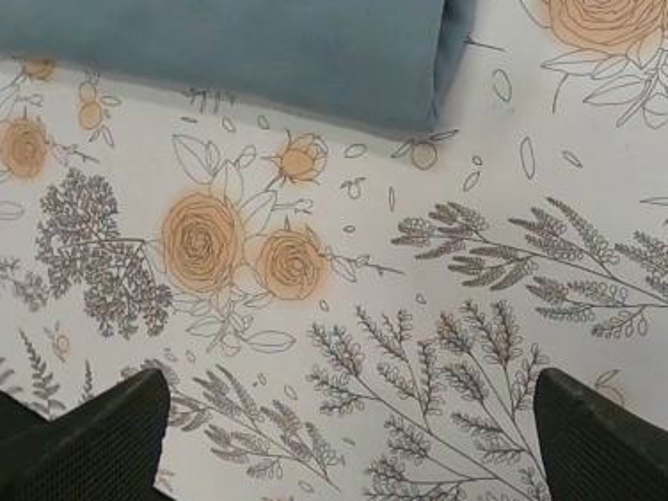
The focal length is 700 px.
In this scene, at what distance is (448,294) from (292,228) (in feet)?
0.21

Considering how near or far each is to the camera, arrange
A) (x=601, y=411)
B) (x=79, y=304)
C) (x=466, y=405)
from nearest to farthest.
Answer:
1. (x=601, y=411)
2. (x=466, y=405)
3. (x=79, y=304)

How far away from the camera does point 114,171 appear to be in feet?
0.98

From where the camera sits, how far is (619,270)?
0.21m

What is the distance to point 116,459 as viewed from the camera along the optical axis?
11.6 centimetres

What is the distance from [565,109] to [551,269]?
50 mm

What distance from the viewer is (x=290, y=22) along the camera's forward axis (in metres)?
0.23

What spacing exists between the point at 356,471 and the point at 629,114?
0.15m

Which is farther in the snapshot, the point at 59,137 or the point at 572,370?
the point at 59,137

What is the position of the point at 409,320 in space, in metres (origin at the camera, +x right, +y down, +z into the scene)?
(0.026, 0.024, 0.241)

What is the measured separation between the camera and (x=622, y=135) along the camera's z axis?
0.21 m

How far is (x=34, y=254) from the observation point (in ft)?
1.05

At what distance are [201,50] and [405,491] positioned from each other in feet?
0.56

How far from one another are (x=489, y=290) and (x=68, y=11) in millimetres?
188

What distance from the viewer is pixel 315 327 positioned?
257mm

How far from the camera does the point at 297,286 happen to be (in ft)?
0.85

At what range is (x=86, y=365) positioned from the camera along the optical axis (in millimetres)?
310

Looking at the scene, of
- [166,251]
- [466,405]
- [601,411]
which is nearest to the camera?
[601,411]

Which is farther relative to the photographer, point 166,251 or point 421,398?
point 166,251

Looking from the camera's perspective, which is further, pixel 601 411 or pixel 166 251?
pixel 166 251

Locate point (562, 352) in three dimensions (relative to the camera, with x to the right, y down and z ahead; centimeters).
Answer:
(7.3, 3.2, 21.8)

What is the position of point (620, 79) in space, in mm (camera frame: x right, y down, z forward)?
(86, -51, 208)

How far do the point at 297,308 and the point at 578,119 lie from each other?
0.12m
